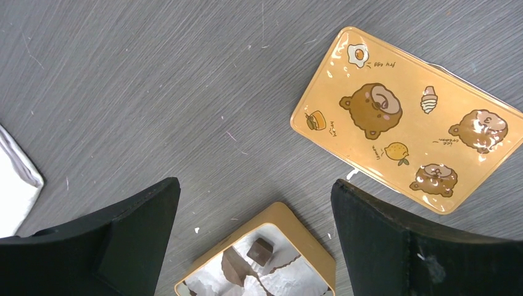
[request] Wider than 0.07 m? I mean the square chocolate near x=259, y=251.
1. No
2. Yes
[reply] 1.
[request] Which one is less deep in the scene, the square chocolate near x=259, y=251 or the bear lid near x=404, y=117?
1. the bear lid
2. the square chocolate
[reply] 1.
